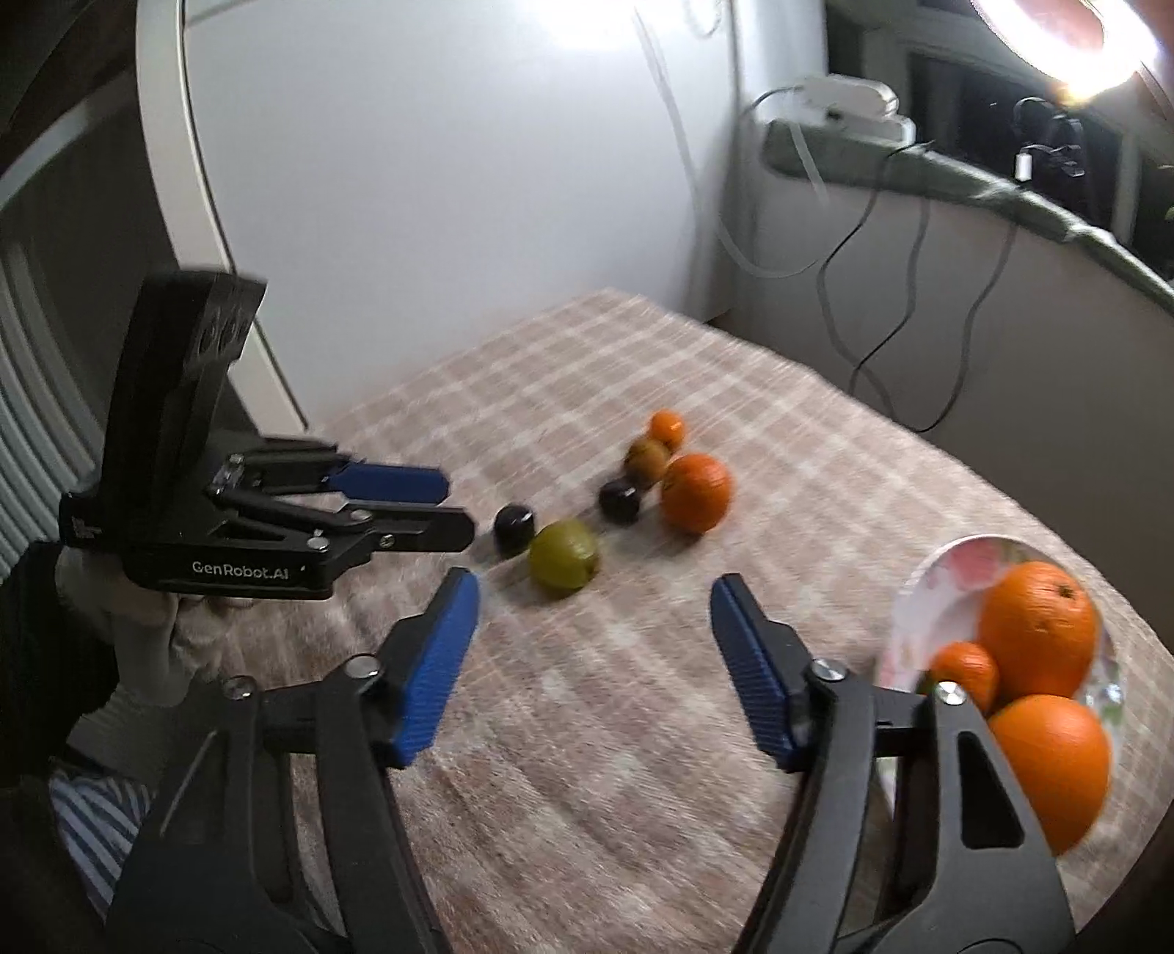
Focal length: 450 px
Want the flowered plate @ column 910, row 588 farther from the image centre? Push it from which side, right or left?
left

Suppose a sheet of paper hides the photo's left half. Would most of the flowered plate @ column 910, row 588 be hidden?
no

